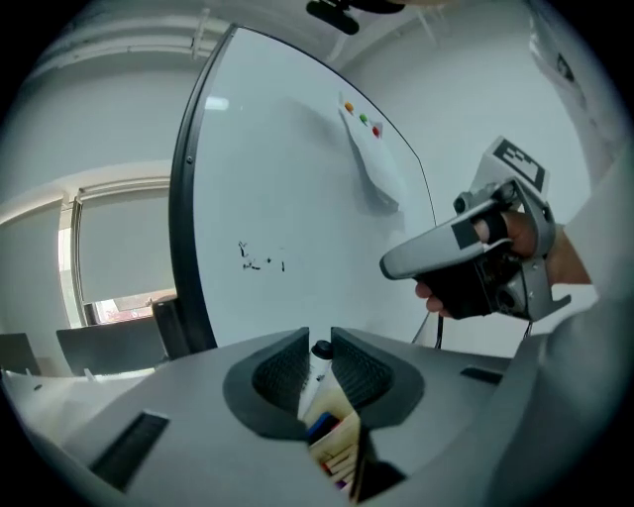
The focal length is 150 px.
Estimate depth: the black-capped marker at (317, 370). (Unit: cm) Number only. 9.8
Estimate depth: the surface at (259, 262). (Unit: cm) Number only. 13.1
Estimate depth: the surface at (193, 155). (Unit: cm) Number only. 9.5
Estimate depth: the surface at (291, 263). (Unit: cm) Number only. 15.4
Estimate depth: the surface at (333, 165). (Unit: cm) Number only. 21.2
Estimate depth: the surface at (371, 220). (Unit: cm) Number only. 26.8
